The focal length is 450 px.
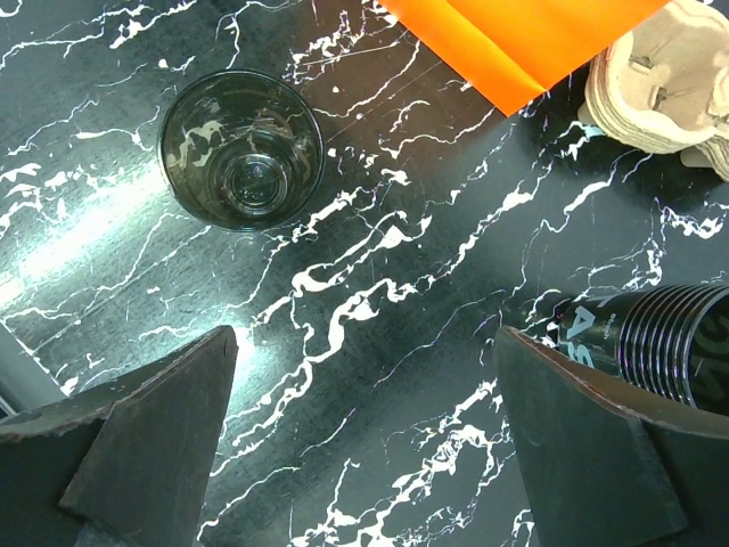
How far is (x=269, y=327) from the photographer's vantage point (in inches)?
13.18

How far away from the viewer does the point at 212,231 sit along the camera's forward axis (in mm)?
327

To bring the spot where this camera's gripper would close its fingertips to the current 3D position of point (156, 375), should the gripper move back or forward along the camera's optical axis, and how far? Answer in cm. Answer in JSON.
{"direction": "back", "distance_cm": 5.0}

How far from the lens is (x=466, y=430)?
0.362 m

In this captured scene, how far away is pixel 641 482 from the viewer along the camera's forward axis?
0.226ft

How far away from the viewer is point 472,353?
363mm

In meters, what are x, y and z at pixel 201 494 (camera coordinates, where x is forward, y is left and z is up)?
(0.119, 0.045, -0.058)

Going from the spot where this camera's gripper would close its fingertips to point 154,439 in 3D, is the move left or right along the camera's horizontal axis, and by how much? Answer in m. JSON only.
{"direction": "left", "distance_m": 0.043}

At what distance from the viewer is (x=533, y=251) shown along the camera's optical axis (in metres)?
0.373

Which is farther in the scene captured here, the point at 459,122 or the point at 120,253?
the point at 459,122

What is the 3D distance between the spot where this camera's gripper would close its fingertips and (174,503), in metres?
0.072

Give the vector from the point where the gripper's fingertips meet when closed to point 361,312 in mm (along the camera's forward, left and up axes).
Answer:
(198, 4, -7)

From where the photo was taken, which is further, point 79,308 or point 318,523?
point 318,523

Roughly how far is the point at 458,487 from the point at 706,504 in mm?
336

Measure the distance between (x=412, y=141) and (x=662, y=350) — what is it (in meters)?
0.224

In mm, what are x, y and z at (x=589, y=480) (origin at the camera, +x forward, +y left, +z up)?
(85, -43, -39)

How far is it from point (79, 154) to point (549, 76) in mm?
331

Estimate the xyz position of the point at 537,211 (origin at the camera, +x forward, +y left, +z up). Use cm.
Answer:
(37.4, -14.1, 5.6)

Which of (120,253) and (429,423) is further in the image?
(429,423)

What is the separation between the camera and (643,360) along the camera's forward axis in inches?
10.25

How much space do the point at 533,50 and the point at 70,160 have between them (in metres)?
0.325

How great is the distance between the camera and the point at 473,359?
1.192 ft

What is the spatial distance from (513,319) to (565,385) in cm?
28.5

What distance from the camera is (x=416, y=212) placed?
0.355 metres

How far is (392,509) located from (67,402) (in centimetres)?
31.9
